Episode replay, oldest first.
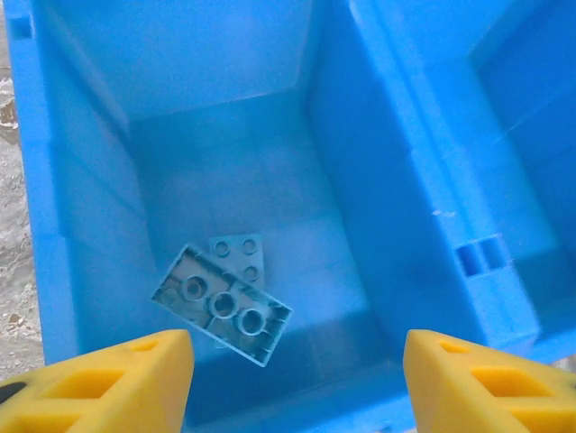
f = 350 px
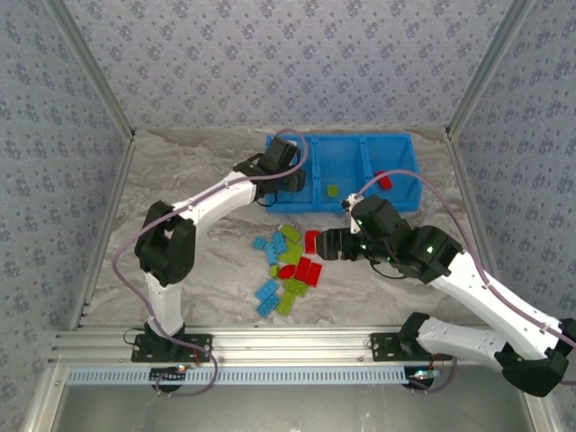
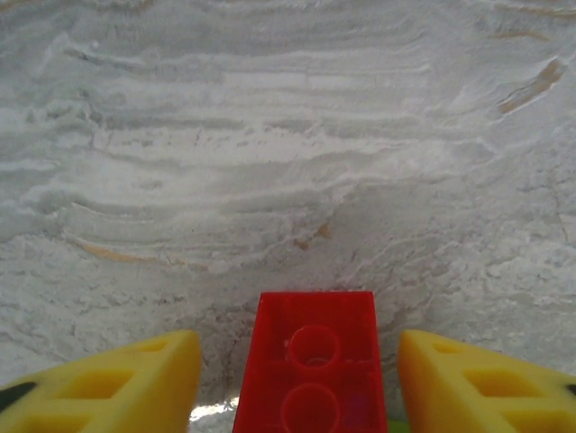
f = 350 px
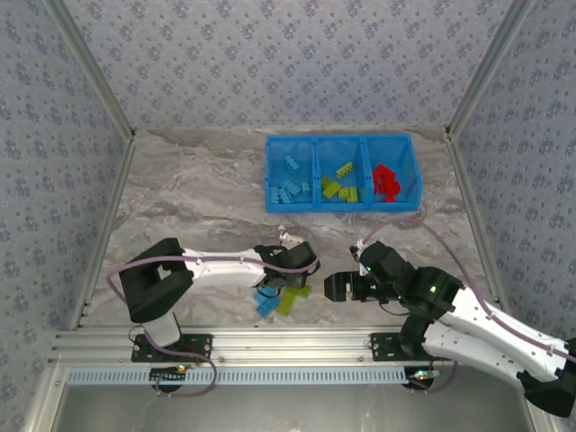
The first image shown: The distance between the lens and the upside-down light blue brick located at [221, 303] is 19.1 cm.
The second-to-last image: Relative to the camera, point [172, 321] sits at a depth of 10.5 cm.
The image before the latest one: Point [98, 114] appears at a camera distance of 10.3 cm.
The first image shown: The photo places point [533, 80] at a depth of 24.3 cm.
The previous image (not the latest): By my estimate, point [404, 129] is 10.5 cm from the camera.
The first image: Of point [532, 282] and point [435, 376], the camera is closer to point [435, 376].
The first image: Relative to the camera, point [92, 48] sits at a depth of 18.2 cm.
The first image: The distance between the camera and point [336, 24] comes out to 17.5 cm.
